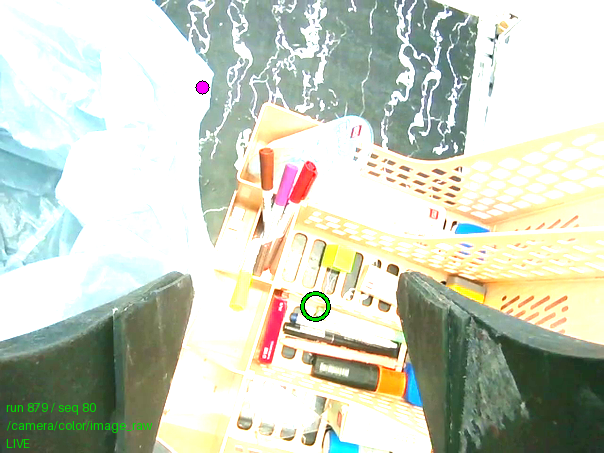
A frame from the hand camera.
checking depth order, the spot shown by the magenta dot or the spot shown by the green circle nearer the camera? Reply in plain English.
The spot shown by the magenta dot sits closer.

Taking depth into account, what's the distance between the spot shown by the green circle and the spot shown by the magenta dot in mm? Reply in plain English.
My estimate is 307 mm.

